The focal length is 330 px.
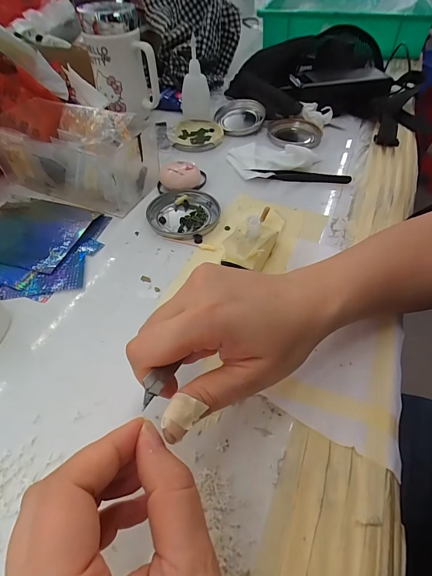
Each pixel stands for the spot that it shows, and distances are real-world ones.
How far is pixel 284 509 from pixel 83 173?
0.341 m

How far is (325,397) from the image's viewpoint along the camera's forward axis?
23.4 cm

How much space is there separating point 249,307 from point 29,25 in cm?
72.5

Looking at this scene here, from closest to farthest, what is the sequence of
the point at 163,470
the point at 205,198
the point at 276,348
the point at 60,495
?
1. the point at 60,495
2. the point at 163,470
3. the point at 276,348
4. the point at 205,198

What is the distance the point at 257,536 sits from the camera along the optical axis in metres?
0.185

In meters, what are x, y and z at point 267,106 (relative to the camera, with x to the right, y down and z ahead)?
(0.081, -0.287, 0.521)

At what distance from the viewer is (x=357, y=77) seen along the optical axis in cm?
51.9

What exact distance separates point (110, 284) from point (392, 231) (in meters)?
0.256

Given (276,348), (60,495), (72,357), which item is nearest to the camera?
(60,495)

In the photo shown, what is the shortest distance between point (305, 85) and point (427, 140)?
5.577ft

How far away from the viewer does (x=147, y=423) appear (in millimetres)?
149

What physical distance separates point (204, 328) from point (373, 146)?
0.437 metres

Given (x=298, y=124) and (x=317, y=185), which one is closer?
(x=317, y=185)

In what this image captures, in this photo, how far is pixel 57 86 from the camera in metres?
0.441

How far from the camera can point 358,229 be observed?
0.351 m

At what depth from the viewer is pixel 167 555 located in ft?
0.388

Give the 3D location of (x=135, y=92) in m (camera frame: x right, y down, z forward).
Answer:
(-0.118, -0.285, 0.481)

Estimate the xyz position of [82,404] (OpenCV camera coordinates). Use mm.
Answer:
(-94, 83, 233)

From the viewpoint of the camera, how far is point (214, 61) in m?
0.603

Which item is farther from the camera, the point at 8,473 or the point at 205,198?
the point at 205,198

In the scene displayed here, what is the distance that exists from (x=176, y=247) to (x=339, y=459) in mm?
230

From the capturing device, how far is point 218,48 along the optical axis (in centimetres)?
58.5
